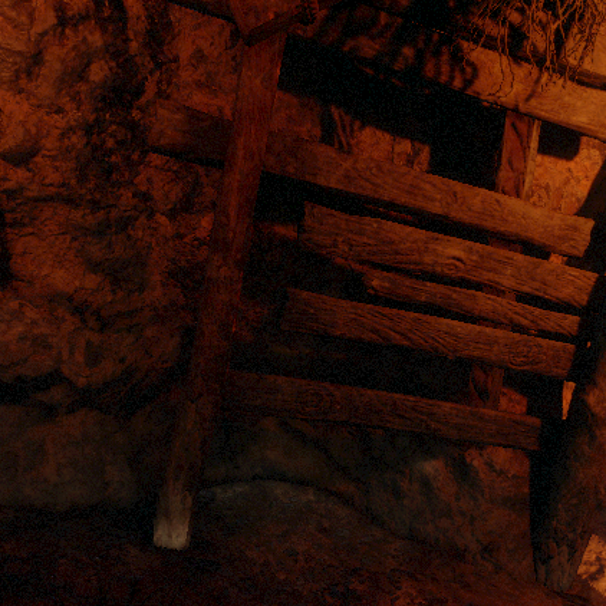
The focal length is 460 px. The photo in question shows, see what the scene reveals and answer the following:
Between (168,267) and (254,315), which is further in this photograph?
(254,315)

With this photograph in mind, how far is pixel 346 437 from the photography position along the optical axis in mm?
3448

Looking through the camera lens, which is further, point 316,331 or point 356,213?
point 356,213

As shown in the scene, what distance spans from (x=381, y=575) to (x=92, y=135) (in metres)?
3.08

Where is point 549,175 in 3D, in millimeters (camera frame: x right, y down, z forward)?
(1618, -826, 3045)

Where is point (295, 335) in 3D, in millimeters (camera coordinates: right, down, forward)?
(-55, 238, 3276)

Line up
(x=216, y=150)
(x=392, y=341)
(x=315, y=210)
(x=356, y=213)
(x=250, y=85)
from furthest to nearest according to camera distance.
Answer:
1. (x=356, y=213)
2. (x=392, y=341)
3. (x=315, y=210)
4. (x=216, y=150)
5. (x=250, y=85)

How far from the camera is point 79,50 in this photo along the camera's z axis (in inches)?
103

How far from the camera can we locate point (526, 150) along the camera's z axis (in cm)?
282

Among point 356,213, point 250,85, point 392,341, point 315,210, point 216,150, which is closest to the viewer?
point 250,85

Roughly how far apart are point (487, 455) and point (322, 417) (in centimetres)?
124

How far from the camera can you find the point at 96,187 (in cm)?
277

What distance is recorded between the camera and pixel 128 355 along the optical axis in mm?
2946

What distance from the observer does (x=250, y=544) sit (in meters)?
2.72

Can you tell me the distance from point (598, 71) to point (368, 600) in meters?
3.27

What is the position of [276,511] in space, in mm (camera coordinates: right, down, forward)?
(-183, 1453, 3111)

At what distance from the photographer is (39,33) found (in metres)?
2.56

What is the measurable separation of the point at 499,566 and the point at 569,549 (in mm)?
494

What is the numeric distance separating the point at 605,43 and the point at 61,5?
3.03 metres

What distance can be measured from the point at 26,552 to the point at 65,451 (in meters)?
0.63

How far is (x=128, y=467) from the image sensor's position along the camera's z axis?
9.45 ft

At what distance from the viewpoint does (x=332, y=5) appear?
2.24 m

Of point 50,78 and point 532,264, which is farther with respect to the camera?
point 532,264
